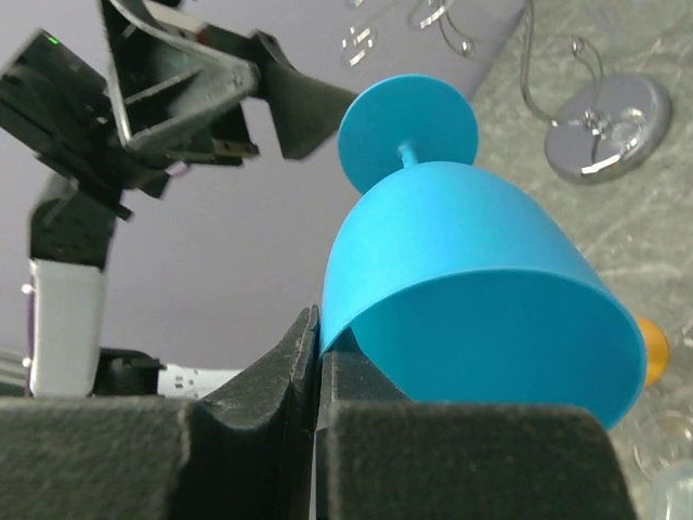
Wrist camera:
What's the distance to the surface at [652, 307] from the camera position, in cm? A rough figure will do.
Somewhere near 47 centimetres.
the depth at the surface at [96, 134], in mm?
338 millimetres.
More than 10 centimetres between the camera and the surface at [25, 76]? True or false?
true
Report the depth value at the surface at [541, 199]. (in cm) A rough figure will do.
The depth is 63 centimetres.
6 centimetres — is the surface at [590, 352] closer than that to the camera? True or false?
false
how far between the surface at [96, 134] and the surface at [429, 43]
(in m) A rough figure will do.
About 0.62 metres.
